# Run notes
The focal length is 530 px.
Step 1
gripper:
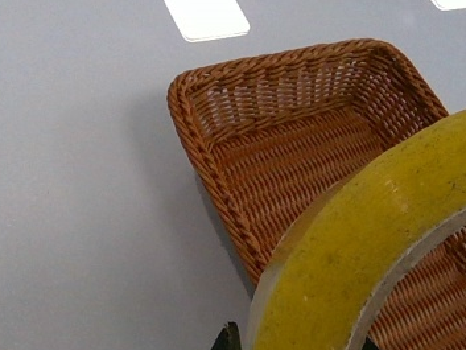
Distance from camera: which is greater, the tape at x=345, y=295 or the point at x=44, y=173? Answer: point at x=44, y=173
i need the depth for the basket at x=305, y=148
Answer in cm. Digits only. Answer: 49.8
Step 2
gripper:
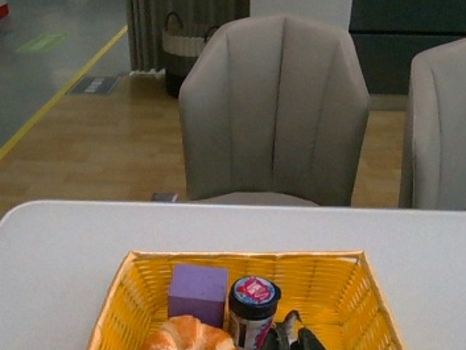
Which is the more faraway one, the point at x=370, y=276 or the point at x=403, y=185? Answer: point at x=403, y=185
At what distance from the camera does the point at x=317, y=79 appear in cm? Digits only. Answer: 123.9
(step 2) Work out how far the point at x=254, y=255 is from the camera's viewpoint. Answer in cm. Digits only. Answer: 59.8
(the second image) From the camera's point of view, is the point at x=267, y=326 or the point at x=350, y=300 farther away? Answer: point at x=350, y=300
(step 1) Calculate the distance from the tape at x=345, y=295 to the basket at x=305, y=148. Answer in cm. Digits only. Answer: 42.0
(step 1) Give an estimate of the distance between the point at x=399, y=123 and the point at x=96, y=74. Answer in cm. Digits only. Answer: 29.3
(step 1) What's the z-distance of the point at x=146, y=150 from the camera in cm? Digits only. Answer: 46.8
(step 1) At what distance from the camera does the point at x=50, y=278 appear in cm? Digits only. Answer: 38.7
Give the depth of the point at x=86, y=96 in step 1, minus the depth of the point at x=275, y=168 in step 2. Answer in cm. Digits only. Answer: -89.5
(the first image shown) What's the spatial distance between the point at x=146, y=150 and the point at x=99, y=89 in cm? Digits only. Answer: 8.1
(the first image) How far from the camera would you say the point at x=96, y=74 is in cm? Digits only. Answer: 51.0
